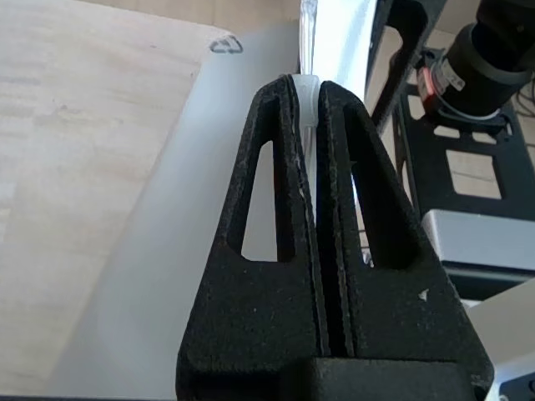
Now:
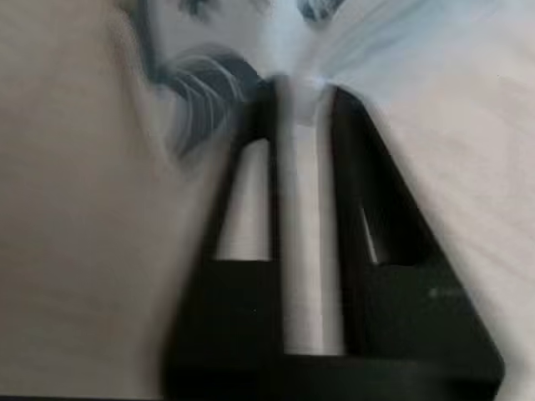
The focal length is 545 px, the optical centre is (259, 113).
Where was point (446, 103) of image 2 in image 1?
[55, 266]
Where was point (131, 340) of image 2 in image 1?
out of view
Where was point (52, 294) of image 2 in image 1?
out of view
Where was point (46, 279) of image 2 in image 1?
out of view
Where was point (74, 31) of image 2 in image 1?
out of view
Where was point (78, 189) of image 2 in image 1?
out of view
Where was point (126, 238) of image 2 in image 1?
out of view
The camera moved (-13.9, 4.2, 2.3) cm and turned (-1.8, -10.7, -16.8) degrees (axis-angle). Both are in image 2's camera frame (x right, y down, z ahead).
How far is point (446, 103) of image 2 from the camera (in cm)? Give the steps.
Same point in image 1: (55, 266)
Lens distortion: small
Corrected for the turn = (55, 266) rotated by (1.8, 10.7, 16.8) degrees = (134, 193)
Shift in x = 134 - 446 = -312 px
Pixels from centre = 134 - 259 = -125 px
Depth = (focal length * move right - pixels from centre * move ahead) / shift = (545 * (-13.9) - (-125) * 2.3) / (-312) = (-7575.5 - (-287.5)) / (-312) = -7288 / (-312) = 23.4 cm
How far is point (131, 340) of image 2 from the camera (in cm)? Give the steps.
Same point in image 1: out of view, so can't triangulate
Depth ≈ 15.0 cm
